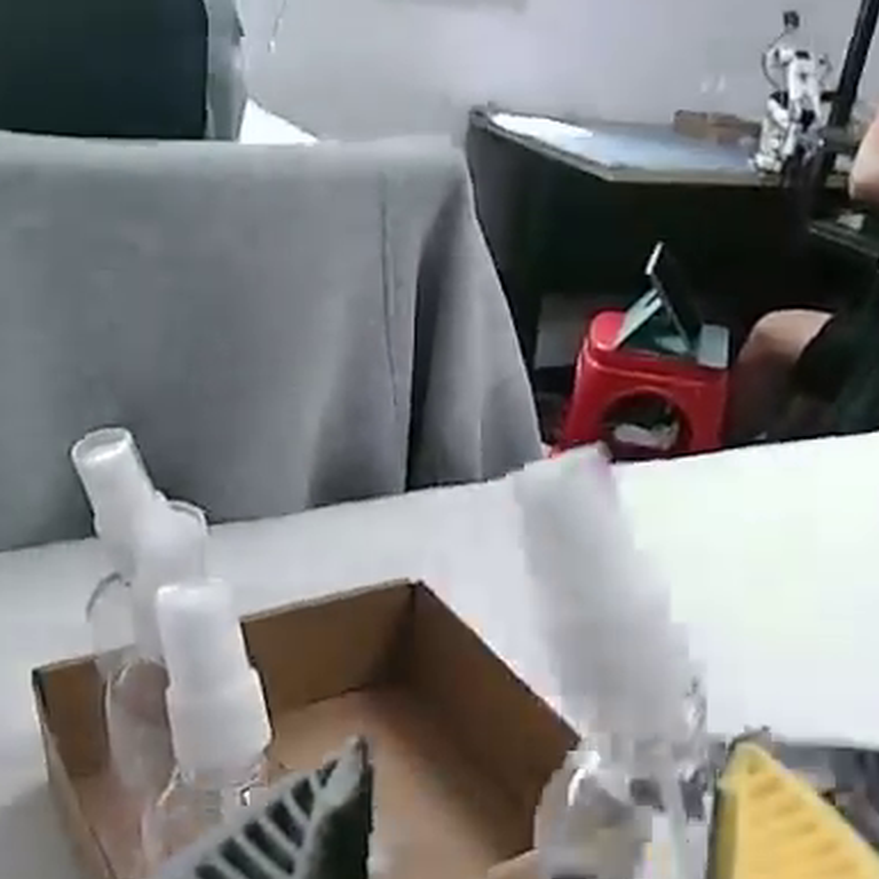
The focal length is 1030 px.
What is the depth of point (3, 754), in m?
0.42
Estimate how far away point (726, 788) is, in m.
0.12
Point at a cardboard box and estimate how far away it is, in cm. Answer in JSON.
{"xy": [376, 664], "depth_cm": 45.6}
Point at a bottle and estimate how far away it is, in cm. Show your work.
Location: (214, 697)
Endpoints: (169, 722), (267, 728)
Span in the image = sqrt((267 - 169)^2 + (728 - 722)^2) = 98 px
Actual span: about 2.5 cm
Distance from the camera = focal length * actual span / span in the image = 1030 * 2.5 / 98 = 26.3 cm
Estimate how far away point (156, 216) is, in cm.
51.2
